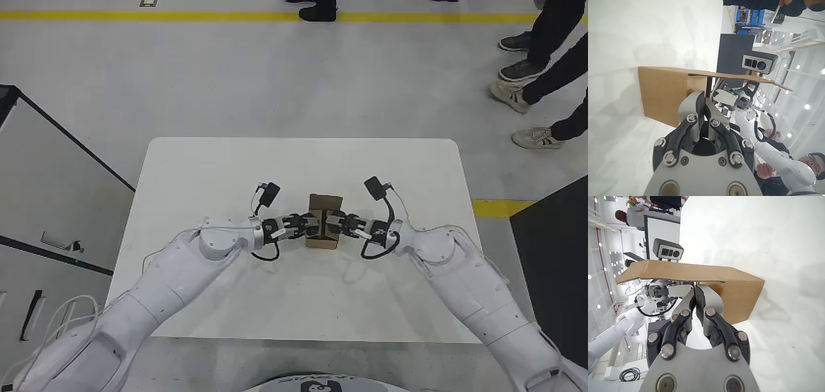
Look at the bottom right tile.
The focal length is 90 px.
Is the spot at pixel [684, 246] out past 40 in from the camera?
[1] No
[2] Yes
[1]
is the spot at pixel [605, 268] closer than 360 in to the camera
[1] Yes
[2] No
[1]
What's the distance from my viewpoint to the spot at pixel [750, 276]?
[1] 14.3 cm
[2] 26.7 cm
[1]
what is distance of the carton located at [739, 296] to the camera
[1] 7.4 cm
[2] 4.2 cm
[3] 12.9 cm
[3]
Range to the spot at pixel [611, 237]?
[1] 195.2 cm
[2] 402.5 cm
[2]
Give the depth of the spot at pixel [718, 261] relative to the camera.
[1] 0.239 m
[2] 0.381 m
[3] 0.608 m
[1]
